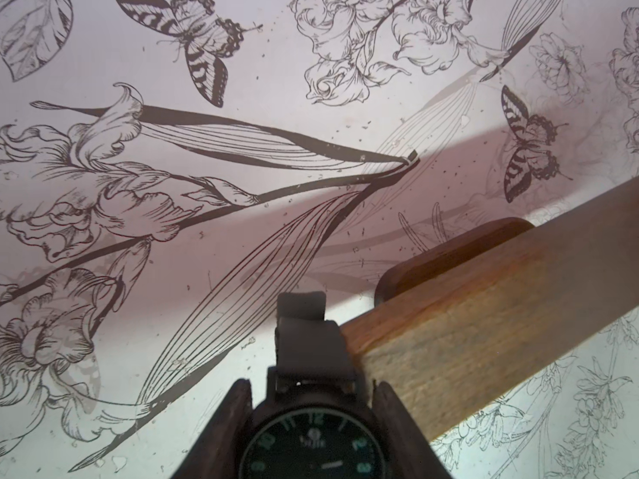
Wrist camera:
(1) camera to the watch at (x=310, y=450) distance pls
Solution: 72mm
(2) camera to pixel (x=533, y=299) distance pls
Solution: 121mm
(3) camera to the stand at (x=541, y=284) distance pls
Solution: 121mm
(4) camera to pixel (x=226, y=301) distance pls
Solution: 178mm
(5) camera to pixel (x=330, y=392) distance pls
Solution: 74mm
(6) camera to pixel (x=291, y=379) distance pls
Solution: 76mm
